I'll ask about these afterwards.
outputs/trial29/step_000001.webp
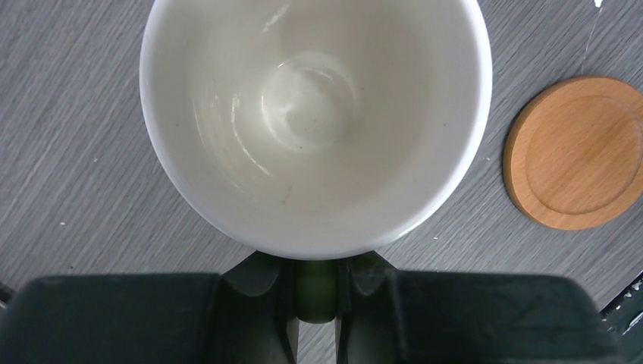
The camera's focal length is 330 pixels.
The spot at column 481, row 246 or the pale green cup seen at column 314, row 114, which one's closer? the pale green cup seen at column 314, row 114
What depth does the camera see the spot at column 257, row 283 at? ~74 mm
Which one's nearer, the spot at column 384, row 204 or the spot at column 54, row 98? the spot at column 384, row 204
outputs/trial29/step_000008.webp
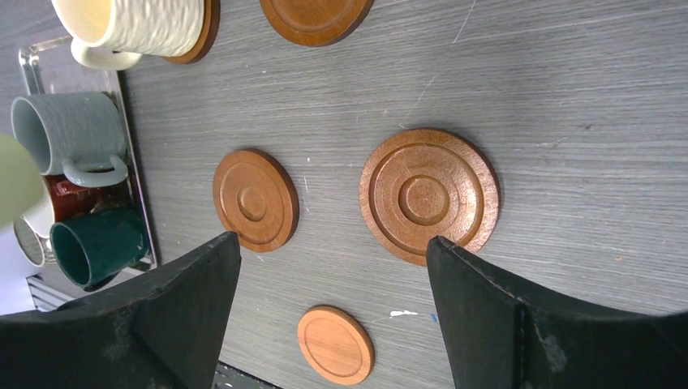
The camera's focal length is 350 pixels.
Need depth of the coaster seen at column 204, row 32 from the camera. ~333 mm
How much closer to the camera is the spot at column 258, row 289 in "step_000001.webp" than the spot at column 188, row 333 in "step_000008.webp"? 28 mm
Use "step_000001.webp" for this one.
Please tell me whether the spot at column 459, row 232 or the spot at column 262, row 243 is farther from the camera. the spot at column 459, row 232
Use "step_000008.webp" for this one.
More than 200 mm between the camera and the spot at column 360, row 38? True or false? true
